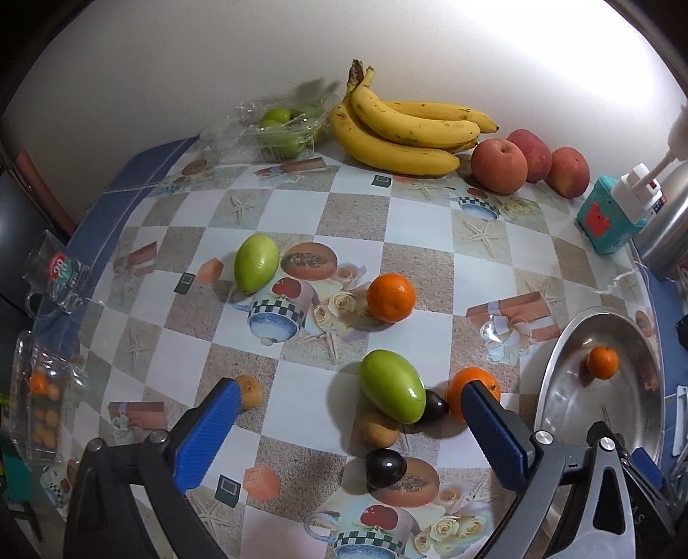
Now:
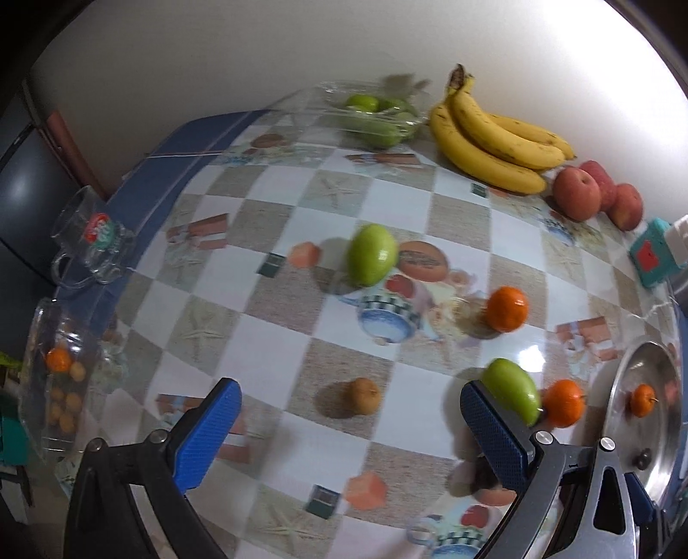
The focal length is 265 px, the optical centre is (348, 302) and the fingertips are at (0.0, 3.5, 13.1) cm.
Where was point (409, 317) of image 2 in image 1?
[292, 317]
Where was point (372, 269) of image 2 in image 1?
[250, 276]
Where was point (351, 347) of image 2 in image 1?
[243, 349]
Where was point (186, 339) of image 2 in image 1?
[126, 354]
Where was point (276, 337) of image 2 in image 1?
[186, 346]
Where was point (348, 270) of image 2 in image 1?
[235, 280]
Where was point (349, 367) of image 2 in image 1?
[240, 367]
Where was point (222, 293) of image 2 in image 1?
[149, 312]
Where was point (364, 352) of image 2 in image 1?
[253, 353]
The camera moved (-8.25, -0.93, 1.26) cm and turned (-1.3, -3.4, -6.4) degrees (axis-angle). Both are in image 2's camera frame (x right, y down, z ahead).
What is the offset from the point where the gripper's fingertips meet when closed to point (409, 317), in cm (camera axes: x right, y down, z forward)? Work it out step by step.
Same point in image 1: (292, 317)
Lens distortion: small
Corrected for the turn = (292, 317) rotated by (1.3, 3.4, 6.4) degrees = (307, 305)
Disparity in x = 307 - 409 = -102 px
Pixels from centre = 307 - 348 = -41 px
Depth = (focal length * move right - pixels from centre * move ahead) / disparity = (265 * (-8.25) - (-41) * 1.26) / (-102) = (-2186.25 - (-51.66)) / (-102) = -2134.59 / (-102) = 20.9 cm
Right of the camera = (x - centre x) * depth / focal length = (409 - 348) * 20.9 / 265 = 4.8 cm
Down from the camera = (y - centre y) * depth / focal length = (317 - 302) * 20.9 / 265 = 1.2 cm
Offset = (right, down, depth) - fingertips = (4.8, 1.2, 20.9) - (0.0, 3.5, 13.1) = (4.8, -2.3, 7.8) cm
Is that point where the fingertips would close? no
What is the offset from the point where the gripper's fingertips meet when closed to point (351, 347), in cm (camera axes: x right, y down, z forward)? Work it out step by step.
Same point in image 1: (243, 349)
Lens distortion: too large to triangulate
Depth by eye ~ 20.0 cm
Right of the camera = (x - centre x) * depth / focal length = (351 - 348) * 20.0 / 265 = 0.2 cm
Down from the camera = (y - centre y) * depth / focal length = (347 - 302) * 20.0 / 265 = 3.4 cm
Offset = (right, down, depth) - fingertips = (0.2, 3.4, 20.0) - (0.0, 3.5, 13.1) = (0.2, -0.1, 6.9) cm
Is that point where the fingertips would close? no
